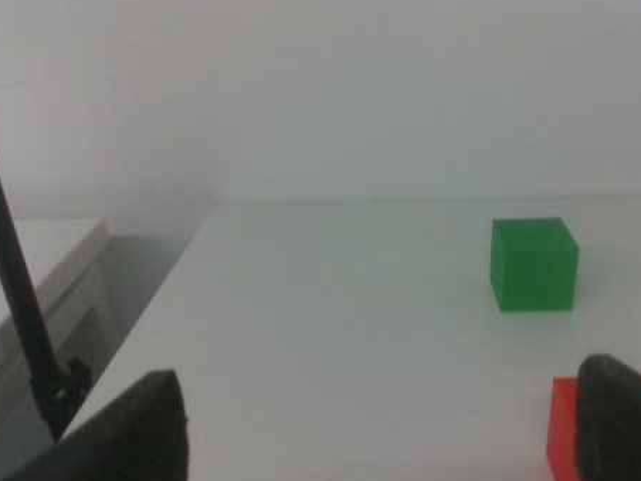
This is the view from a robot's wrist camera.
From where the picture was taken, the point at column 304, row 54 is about 61.0cm away.
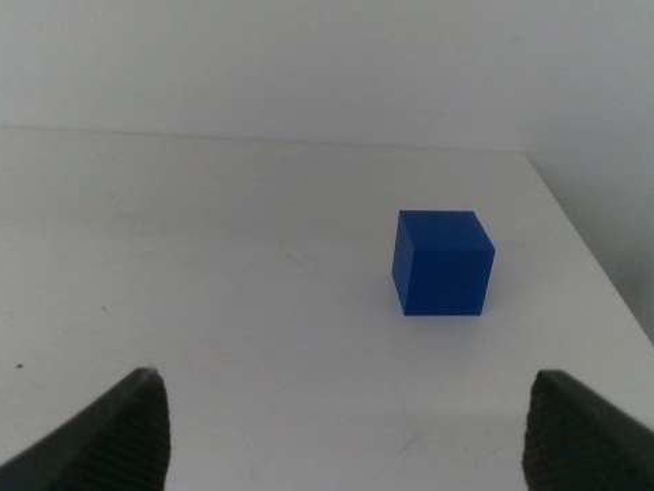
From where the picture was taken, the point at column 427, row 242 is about 38.3cm away.
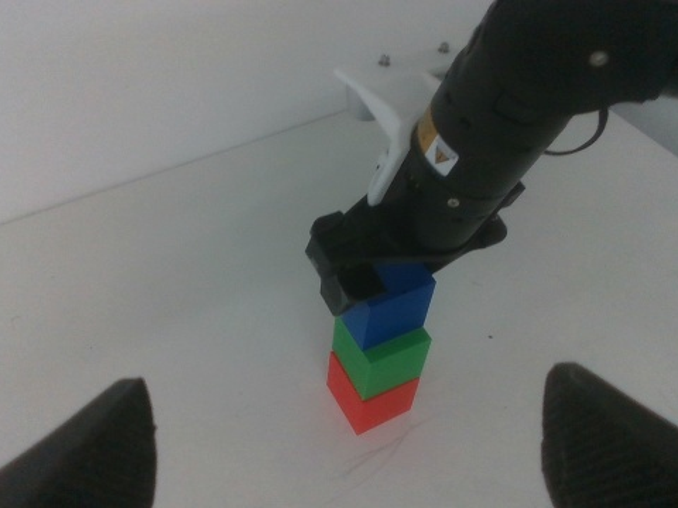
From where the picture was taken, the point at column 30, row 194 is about 63.7cm away.
